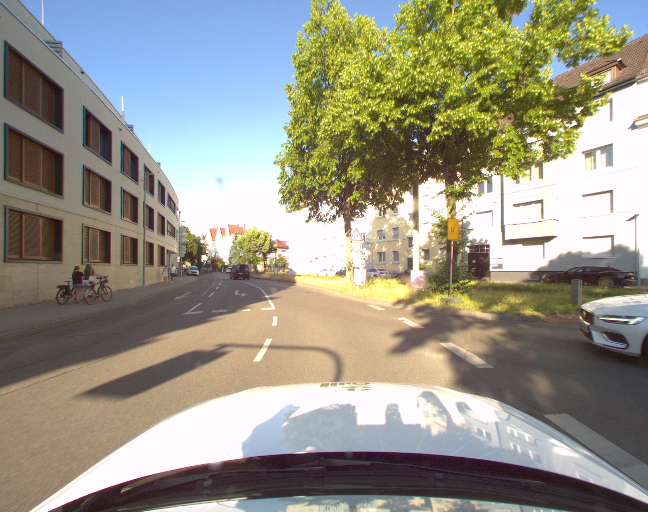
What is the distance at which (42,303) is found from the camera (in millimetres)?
13421

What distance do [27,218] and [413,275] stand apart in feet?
56.8

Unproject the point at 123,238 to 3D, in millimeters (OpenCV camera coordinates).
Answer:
(-13607, -1174, 21876)

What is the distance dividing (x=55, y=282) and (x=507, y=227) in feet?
98.4

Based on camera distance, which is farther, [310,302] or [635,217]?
[635,217]

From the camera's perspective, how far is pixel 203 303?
1354 cm

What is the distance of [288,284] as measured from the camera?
25.7 meters

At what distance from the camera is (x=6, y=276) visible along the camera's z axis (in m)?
11.9

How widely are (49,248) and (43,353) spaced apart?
441 inches

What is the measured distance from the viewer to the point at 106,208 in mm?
19182

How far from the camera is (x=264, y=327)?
7.71 m

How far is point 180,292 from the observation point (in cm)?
2048

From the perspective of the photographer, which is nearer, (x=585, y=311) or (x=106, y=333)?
(x=585, y=311)

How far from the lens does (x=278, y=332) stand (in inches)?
276

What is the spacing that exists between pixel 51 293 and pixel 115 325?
8.21 metres

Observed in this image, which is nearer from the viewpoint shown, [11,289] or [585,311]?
[585,311]

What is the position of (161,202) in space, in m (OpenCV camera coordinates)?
(-16.25, -5.23, 32.13)

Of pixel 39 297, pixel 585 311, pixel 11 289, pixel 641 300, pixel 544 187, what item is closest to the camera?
pixel 641 300

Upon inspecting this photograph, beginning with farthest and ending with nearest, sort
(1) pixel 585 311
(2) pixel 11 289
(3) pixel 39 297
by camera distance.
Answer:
1. (3) pixel 39 297
2. (2) pixel 11 289
3. (1) pixel 585 311

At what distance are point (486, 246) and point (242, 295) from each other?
26.2 metres

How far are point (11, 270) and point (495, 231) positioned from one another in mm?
31181

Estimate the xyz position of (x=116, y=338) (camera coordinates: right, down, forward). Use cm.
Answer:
(-461, 185, 708)

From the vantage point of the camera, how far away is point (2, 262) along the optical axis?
1181 cm
